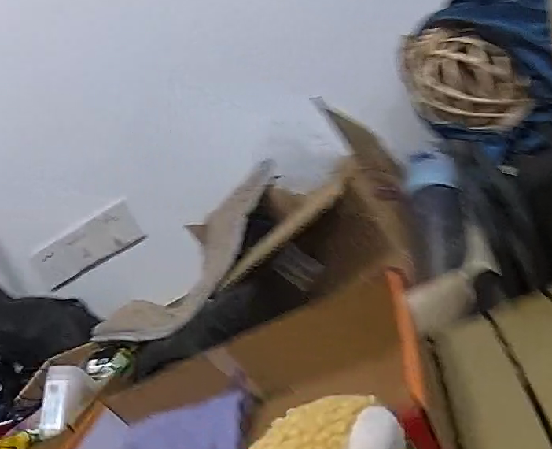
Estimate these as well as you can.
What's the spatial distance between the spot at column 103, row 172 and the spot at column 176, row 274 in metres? 0.241m
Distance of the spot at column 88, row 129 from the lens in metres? 1.058m
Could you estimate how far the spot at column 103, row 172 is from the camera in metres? 1.072m
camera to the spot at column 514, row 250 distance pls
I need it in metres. 0.465m
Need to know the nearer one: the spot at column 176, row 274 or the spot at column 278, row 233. the spot at column 278, row 233
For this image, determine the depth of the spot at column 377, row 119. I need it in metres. 1.006m
